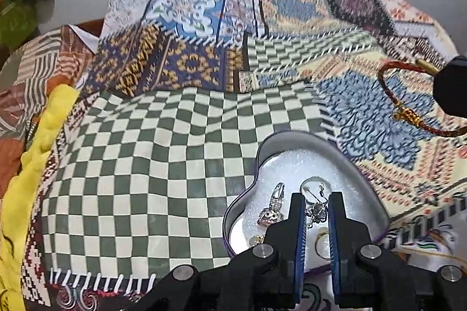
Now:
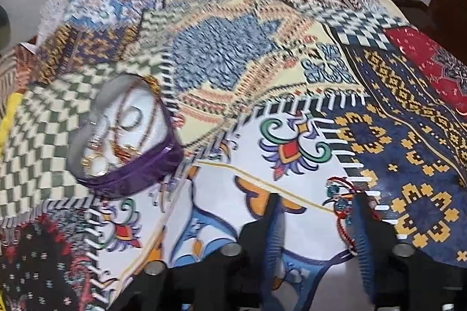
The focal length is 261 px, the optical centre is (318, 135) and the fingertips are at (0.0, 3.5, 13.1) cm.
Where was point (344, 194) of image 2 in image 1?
out of view
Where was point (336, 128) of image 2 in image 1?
out of view
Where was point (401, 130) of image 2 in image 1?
out of view
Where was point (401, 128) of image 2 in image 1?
out of view
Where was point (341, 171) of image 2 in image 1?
out of view
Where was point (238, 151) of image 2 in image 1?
[456, 242]
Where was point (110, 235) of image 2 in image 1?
out of view
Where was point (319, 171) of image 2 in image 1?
out of view
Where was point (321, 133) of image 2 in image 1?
out of view
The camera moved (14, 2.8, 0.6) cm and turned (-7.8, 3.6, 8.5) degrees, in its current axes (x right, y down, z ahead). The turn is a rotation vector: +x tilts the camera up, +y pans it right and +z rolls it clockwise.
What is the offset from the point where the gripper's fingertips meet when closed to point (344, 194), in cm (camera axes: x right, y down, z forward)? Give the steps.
In image 1: out of view, so can't triangulate
Depth ≈ 14.6 cm
Right of the camera = (x - centre x) · depth / focal length = (344 - 318) · 14.6 / 261 = 1.5 cm
Down from the camera = (y - centre y) · depth / focal length = (194 - 135) · 14.6 / 261 = 3.3 cm
Offset = (right, down, depth) - fingertips = (1.5, 3.3, 14.6) - (0.0, 3.5, 13.1) = (1.5, -0.2, 1.5) cm
If I closed now, would that point be between the fingertips? maybe
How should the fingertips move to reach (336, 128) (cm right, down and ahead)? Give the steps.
In image 1: out of view, so can't triangulate
Depth ≈ 17.7 cm
Right of the camera = (x - centre x) · depth / focal length = (336 - 318) · 17.7 / 261 = 1.2 cm
Down from the camera = (y - centre y) · depth / focal length = (128 - 135) · 17.7 / 261 = -0.5 cm
Offset = (right, down, depth) - fingertips = (1.2, -0.5, 17.7) - (0.0, 3.5, 13.1) = (1.2, -4.0, 4.6) cm
If I closed now, would that point be between the fingertips? no
